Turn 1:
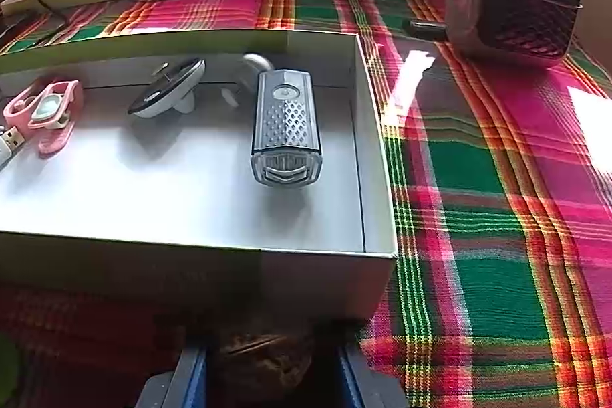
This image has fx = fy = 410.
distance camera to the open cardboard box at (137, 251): 11 cm.
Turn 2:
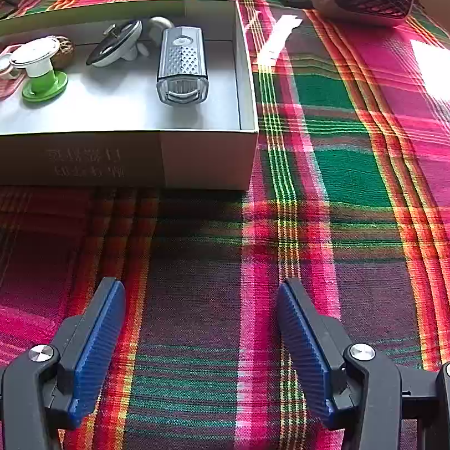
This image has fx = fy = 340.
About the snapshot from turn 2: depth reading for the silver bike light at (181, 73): 17 cm.
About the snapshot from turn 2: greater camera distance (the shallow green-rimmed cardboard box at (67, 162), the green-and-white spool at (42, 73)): The green-and-white spool.
